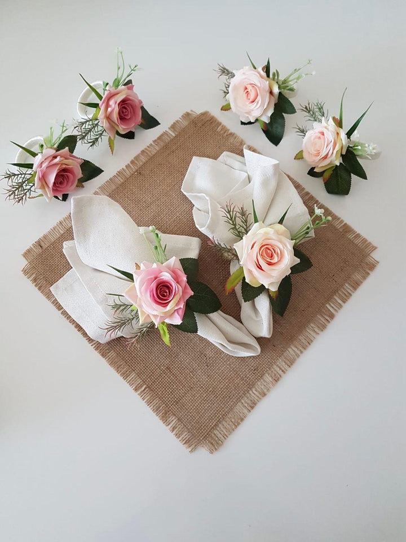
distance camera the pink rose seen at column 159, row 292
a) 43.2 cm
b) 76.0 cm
b
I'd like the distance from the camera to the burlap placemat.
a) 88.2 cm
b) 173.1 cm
a
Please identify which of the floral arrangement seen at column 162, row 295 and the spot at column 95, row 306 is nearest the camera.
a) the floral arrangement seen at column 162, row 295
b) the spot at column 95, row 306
a
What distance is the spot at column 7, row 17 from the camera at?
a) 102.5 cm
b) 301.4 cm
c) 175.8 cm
a
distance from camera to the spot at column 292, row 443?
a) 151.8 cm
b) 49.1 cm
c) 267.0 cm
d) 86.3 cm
d
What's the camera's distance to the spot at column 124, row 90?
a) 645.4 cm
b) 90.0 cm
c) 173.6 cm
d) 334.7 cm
b
